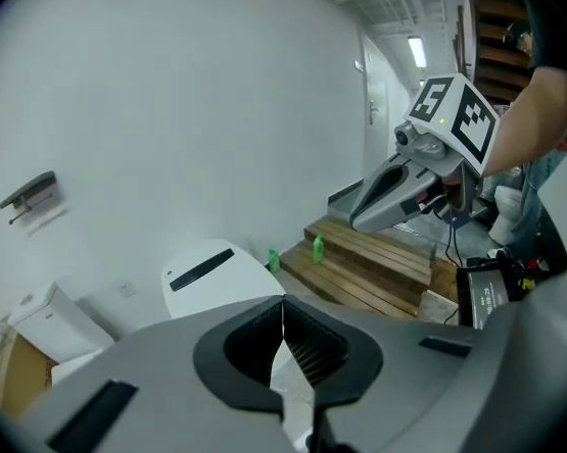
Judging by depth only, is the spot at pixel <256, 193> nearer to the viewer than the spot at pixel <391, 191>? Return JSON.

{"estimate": false}

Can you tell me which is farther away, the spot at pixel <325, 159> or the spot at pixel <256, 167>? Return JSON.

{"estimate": "spot at pixel <325, 159>"}

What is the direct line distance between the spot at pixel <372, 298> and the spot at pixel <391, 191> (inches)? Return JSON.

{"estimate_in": 38.8}

